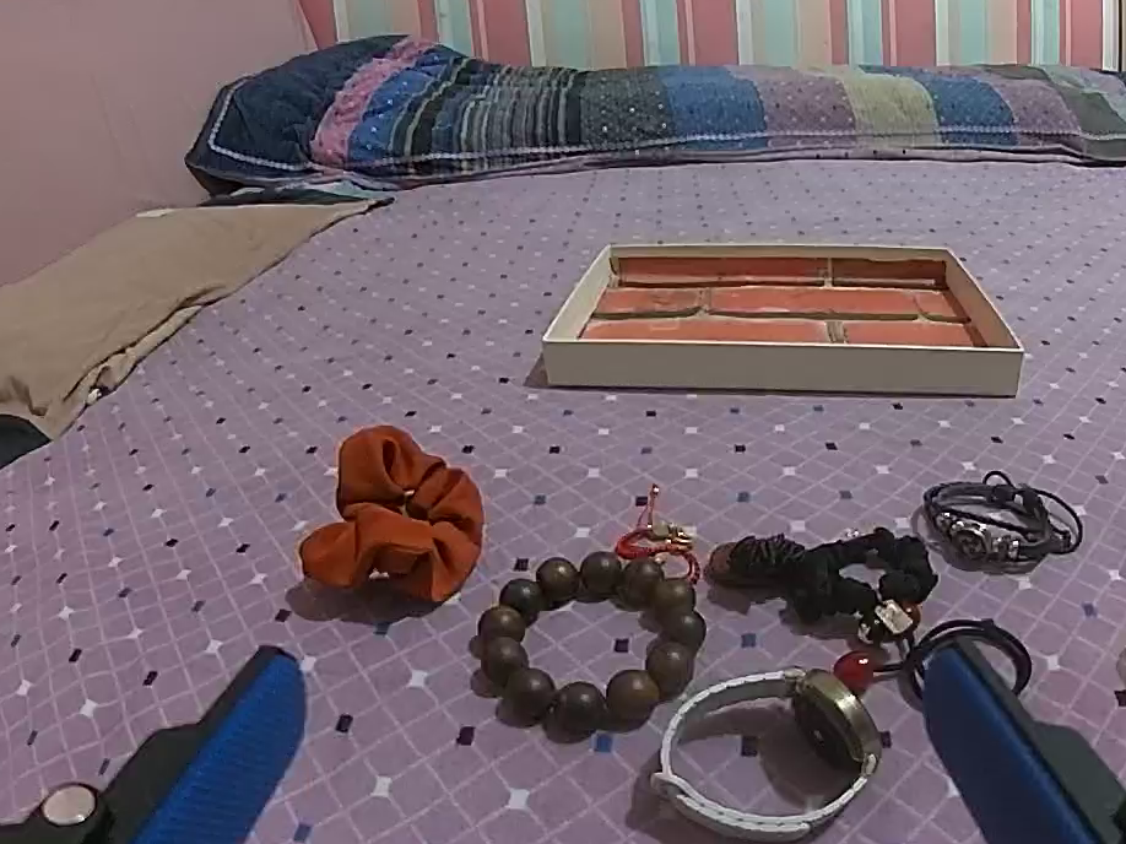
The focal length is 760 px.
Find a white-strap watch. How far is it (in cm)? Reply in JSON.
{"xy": [775, 756], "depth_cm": 25.8}
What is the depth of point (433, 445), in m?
0.464
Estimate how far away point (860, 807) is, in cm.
23.6
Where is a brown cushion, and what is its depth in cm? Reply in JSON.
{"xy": [119, 308], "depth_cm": 71.2}
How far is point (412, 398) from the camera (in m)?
0.533
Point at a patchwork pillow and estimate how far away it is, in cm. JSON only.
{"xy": [708, 112], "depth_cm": 126.0}
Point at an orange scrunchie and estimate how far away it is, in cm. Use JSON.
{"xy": [395, 531], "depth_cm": 31.6}
